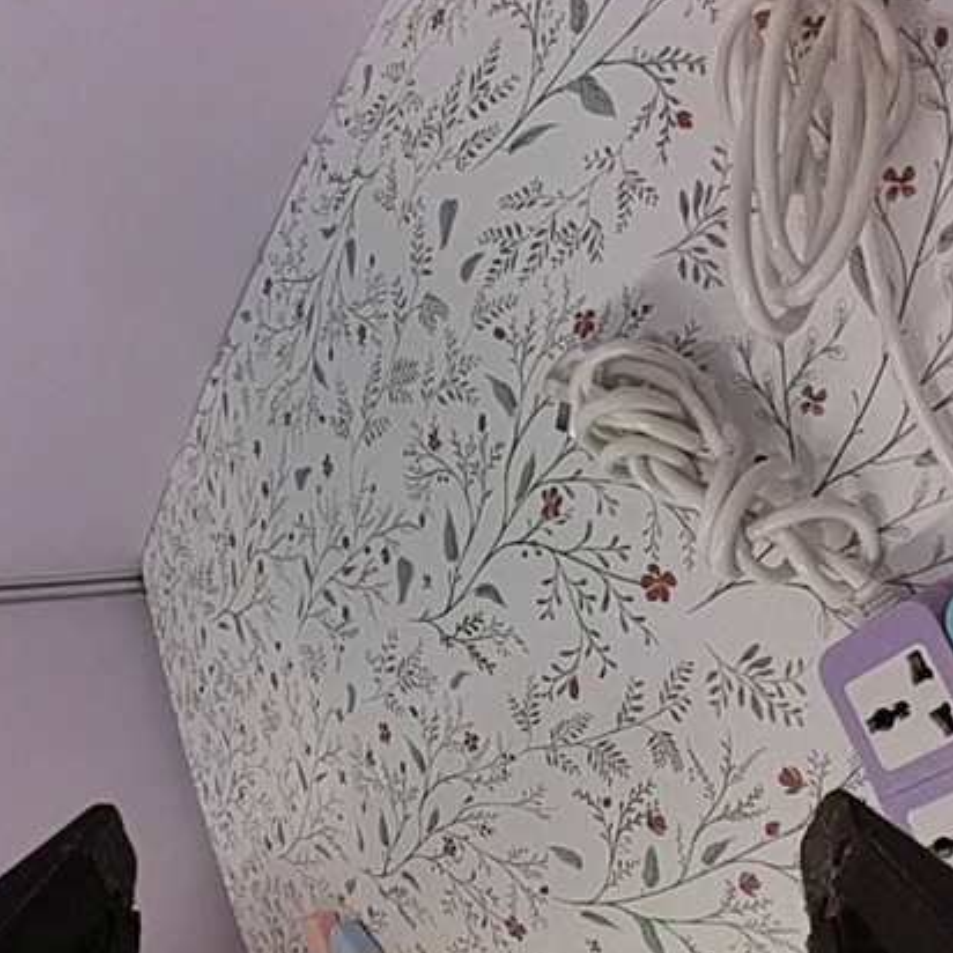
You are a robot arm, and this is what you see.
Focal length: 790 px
<question>Estimate how far from the lens the purple power strip at (900, 690) is. Measure in cm. Digits only.</question>
<answer>21.6</answer>
<question>In image terms, is the purple power strip at (900, 690) left of the end effector?</question>
<answer>No</answer>
